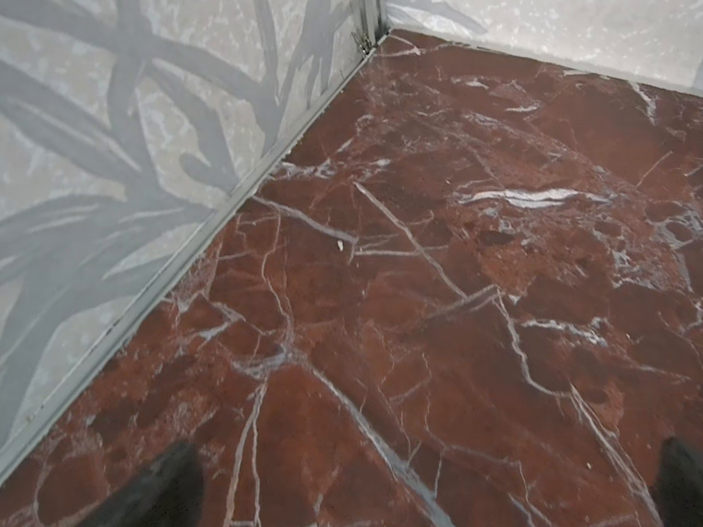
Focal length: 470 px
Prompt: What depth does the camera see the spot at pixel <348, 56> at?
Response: about 0.581 metres

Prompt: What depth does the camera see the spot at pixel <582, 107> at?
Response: about 0.417 metres

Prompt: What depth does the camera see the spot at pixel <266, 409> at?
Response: about 0.317 metres

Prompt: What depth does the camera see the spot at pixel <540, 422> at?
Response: about 0.280 metres

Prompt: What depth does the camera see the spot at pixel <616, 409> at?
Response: about 0.275 metres

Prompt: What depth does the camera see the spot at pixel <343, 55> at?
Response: about 0.575 metres

